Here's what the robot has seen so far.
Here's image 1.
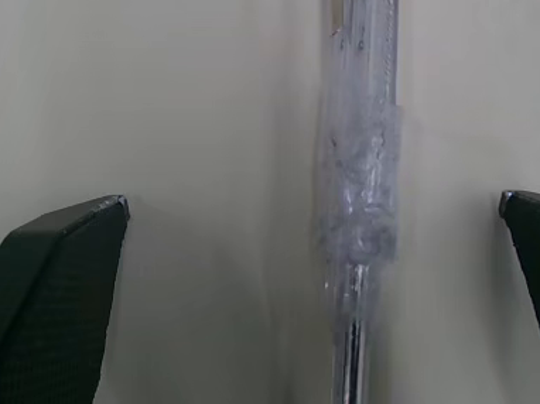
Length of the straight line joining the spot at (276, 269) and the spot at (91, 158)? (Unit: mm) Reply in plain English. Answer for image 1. That's roughly 40 millimeters.
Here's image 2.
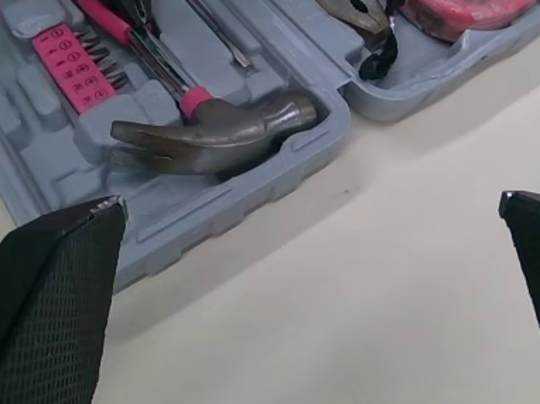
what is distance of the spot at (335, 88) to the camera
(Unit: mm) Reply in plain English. Around 212 millimeters.
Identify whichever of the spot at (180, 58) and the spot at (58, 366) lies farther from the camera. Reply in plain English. I think the spot at (180, 58).
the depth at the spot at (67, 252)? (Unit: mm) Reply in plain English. Depth: 75 millimeters.
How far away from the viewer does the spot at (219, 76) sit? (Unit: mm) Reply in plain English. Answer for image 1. Depth: 104 millimeters.
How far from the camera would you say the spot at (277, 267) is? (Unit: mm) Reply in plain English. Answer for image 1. 101 millimeters.
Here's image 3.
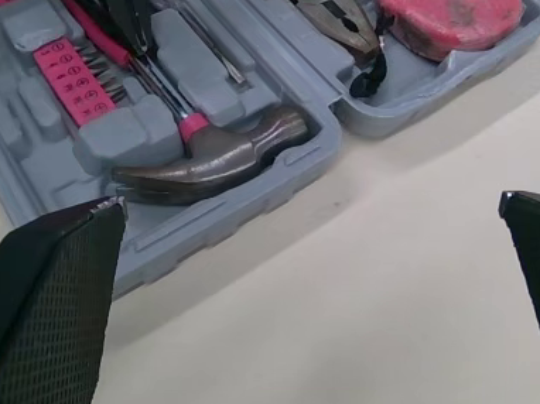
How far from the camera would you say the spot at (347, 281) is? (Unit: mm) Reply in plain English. Roughly 201 millimeters from the viewpoint.
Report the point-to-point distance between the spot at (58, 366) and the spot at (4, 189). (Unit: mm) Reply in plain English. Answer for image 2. Around 136 millimeters.
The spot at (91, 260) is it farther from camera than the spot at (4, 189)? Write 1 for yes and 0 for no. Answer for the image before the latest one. 0
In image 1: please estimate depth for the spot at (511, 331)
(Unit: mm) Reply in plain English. Roughly 103 millimeters.
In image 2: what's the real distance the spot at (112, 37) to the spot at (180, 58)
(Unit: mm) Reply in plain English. My estimate is 34 millimeters.
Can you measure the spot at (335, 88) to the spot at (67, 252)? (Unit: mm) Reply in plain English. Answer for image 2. Approximately 155 millimeters.
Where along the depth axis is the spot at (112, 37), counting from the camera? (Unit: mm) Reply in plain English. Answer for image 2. It's about 230 millimeters away.
